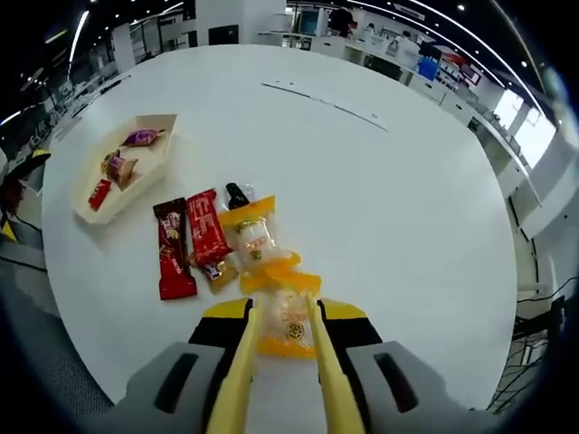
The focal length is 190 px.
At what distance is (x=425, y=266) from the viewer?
0.170 meters

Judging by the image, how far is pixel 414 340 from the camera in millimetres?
128

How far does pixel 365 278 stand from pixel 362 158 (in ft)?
0.549

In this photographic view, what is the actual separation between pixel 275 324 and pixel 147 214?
0.176m

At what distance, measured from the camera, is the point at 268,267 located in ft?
0.472

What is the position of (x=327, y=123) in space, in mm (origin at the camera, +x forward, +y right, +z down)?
(286, 68, -157)

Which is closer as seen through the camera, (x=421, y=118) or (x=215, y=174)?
(x=215, y=174)

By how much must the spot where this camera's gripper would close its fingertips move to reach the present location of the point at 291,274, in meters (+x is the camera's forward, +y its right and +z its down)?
(0.019, -0.008, -0.011)

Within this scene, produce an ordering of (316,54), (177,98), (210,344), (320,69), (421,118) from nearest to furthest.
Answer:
(210,344) → (177,98) → (421,118) → (320,69) → (316,54)

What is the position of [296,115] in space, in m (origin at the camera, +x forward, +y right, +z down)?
(0.290, 0.015, -0.173)

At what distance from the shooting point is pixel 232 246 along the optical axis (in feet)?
0.484

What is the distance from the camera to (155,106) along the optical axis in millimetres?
308

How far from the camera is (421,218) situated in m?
0.203

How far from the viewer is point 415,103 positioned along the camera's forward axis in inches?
18.06

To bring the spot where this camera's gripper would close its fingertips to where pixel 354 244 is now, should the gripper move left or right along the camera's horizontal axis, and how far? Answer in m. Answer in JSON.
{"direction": "right", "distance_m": 0.054}

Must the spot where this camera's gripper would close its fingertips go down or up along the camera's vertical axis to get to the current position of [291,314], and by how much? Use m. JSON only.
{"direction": "down", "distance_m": 0.019}

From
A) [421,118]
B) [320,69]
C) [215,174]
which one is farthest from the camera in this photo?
[320,69]

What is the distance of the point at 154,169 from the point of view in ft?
0.544

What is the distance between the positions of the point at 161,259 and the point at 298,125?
0.847 ft

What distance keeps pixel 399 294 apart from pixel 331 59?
92.6cm

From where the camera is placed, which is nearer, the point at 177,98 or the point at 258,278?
the point at 258,278

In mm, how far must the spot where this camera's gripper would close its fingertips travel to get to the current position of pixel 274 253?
40

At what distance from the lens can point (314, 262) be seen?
0.166 m

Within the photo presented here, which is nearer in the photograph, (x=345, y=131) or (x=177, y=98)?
(x=345, y=131)

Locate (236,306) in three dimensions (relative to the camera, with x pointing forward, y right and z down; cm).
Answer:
(9.1, -2.7, 4.7)

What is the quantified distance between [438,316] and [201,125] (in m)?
0.417

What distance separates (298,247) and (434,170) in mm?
293
